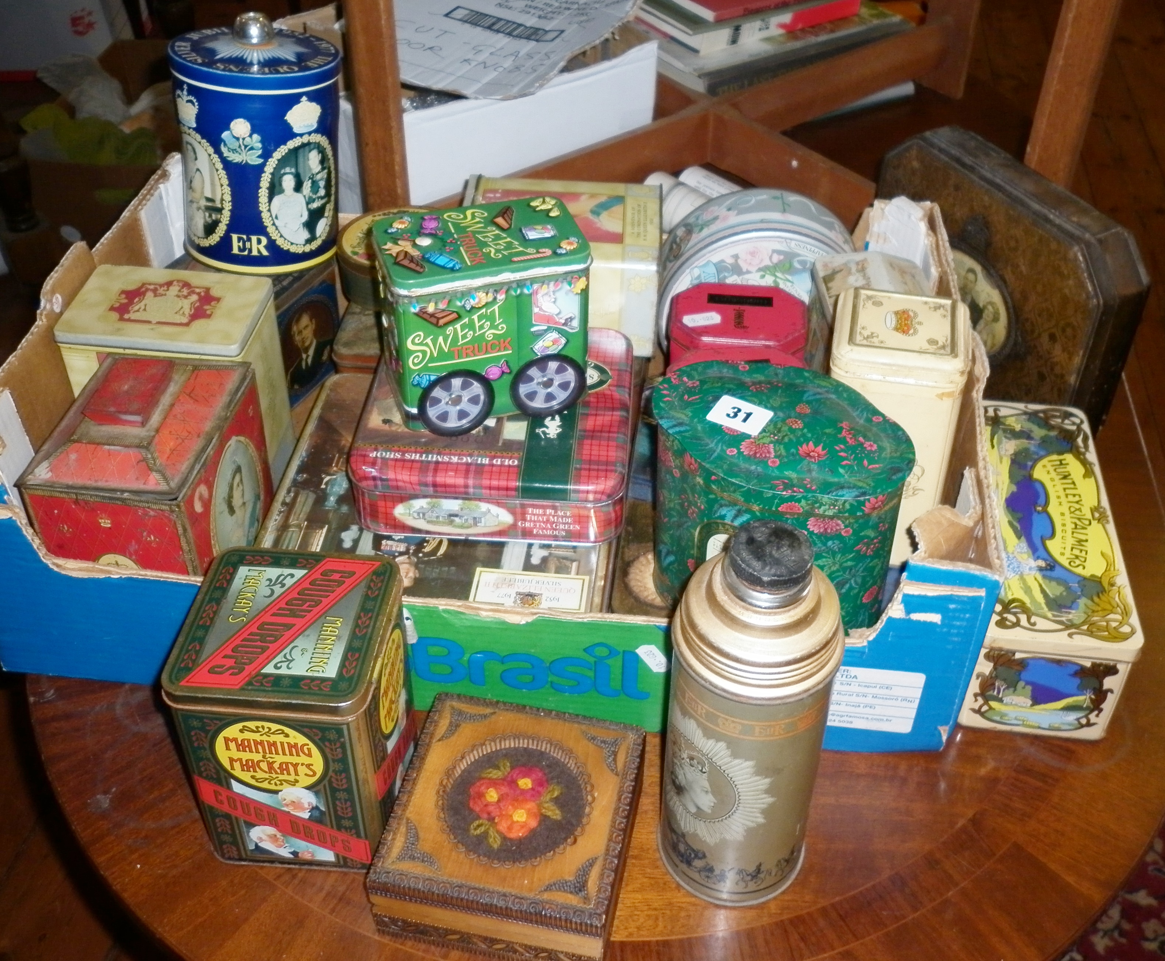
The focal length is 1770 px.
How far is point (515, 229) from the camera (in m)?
1.200
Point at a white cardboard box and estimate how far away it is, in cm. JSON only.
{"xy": [510, 128], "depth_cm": 154.6}
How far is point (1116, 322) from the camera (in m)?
1.272
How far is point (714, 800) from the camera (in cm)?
105.0
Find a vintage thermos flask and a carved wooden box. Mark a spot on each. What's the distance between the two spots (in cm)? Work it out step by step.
Vintage thermos flask: at (747, 713), depth ≈ 98.8 cm
Carved wooden box: at (510, 832), depth ≈ 105.8 cm
Offset in the image plane ≈ 15.7 cm
Depth offset = 105.8 - 98.8 = 7.0 cm
Straight-line distance = √(offset in the image plane² + depth offset²) = √(15.7² + 7.0²) = 17.2 cm
